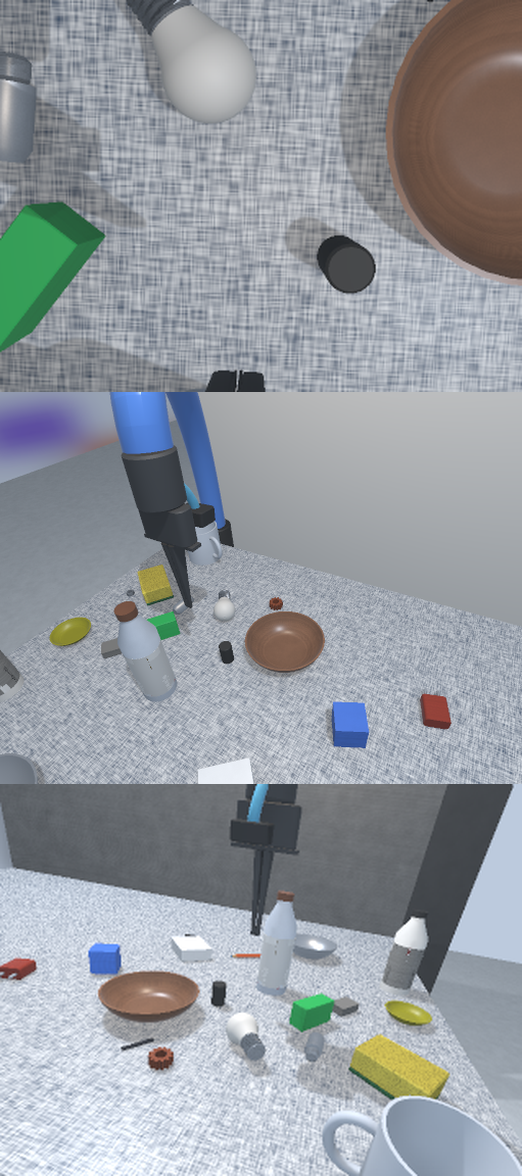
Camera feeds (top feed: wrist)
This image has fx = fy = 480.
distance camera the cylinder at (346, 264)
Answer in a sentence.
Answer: I'd estimate 21.7 centimeters.
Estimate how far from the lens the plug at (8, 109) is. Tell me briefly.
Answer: Looks like 23.5 centimeters.
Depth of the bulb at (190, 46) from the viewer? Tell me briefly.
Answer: Somewhere near 21.3 centimeters.
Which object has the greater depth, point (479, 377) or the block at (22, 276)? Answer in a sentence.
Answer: It's point (479, 377).
